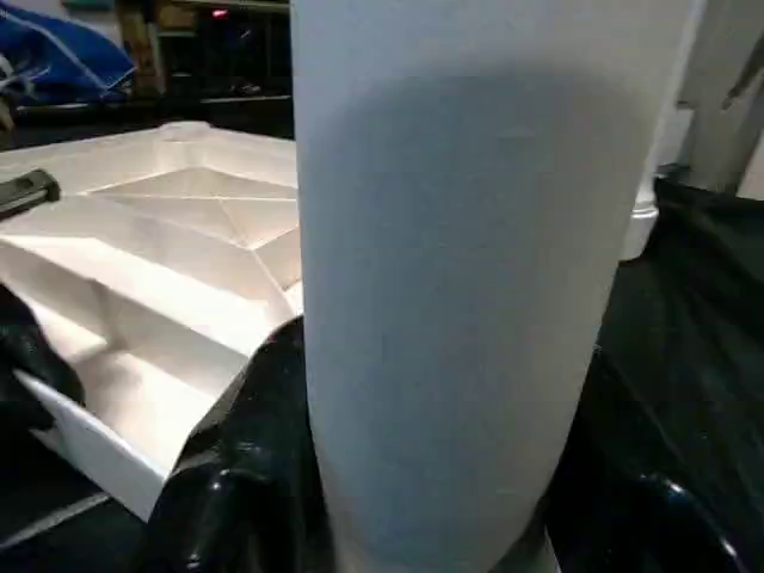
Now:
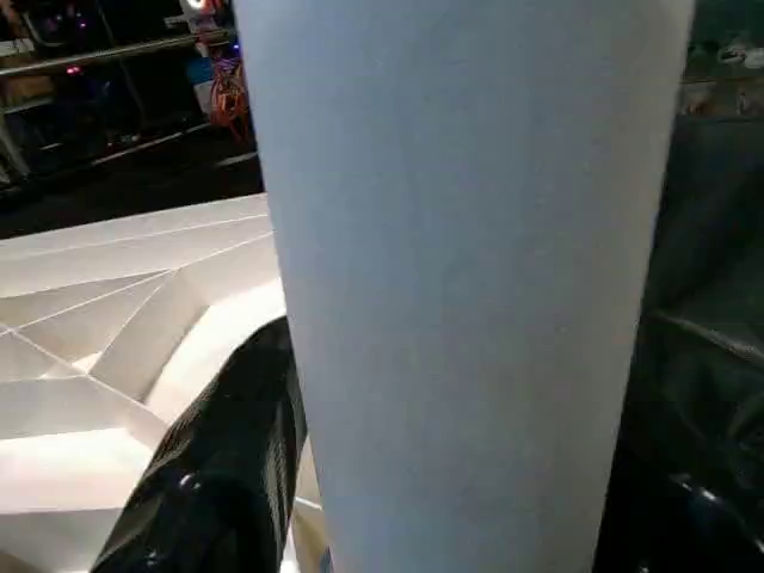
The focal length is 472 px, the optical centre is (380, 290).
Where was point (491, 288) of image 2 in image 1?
out of view
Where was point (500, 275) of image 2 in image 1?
out of view
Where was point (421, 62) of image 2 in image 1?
out of view
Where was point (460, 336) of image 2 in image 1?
out of view
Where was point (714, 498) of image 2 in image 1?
on the gripper
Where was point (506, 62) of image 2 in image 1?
out of view
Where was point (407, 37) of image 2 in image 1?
out of view
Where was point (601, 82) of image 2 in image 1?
out of view
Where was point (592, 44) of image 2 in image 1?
out of view
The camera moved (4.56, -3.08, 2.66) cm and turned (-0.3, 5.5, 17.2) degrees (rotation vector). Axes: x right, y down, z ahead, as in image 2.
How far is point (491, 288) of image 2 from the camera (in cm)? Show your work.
Same point in image 1: out of view, so can't triangulate
Depth ≈ 4.9 cm
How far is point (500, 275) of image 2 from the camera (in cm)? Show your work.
Same point in image 1: out of view, so can't triangulate
Depth ≈ 4.8 cm
